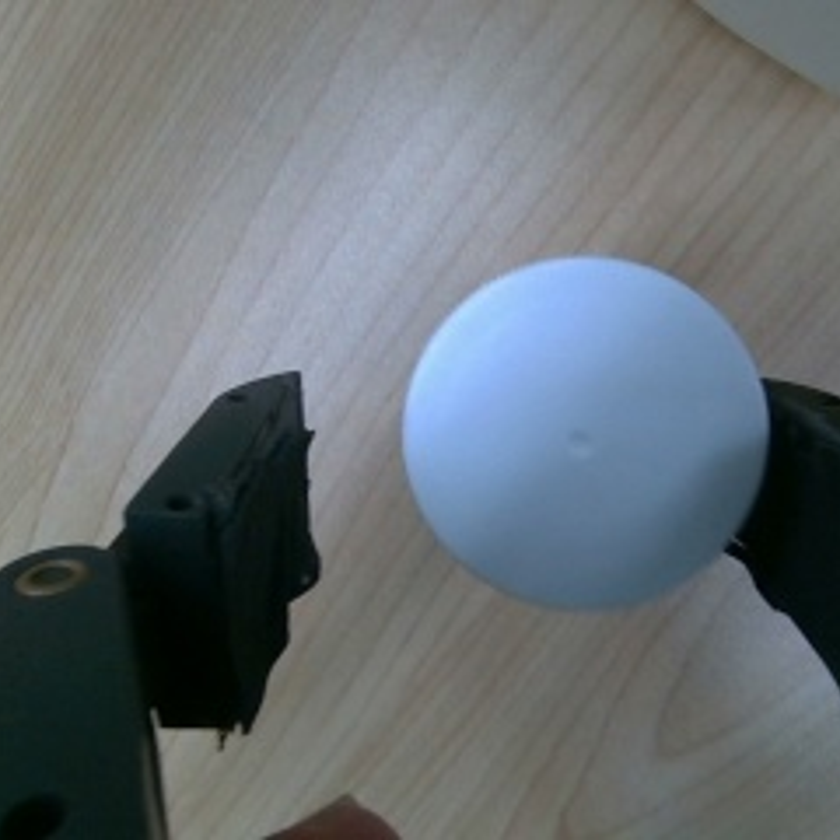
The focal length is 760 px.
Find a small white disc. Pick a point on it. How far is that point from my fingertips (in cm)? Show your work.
Where the fingertips would meet: pixel (512, 470), depth ≈ 11.4 cm
Small white disc: pixel (586, 421), depth ≈ 8.4 cm
Ahead = object depth - fingertip depth = 8.4 - 11.4 = -3.0 cm
Right of the fingertips ≈ 0.6 cm
Down from the fingertips ≈ -0.7 cm
Straight-line distance = sqrt(ahead^2 + right^2 + down^2) = sqrt((-3.0)^2 + 0.6^2 + (-0.7)^2) = 3.1 cm
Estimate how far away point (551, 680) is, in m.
0.147
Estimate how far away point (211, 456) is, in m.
0.080
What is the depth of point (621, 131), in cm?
12.8
